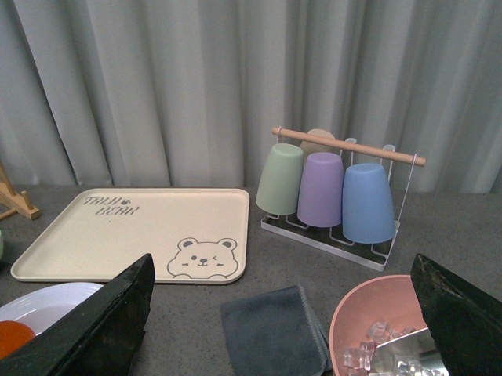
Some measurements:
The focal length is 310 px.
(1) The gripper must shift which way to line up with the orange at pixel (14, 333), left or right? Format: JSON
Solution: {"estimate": "left"}
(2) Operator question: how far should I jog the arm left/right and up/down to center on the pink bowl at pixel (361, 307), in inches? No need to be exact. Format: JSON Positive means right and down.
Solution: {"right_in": 5, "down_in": 9}
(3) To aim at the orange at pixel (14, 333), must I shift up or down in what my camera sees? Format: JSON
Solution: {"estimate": "down"}
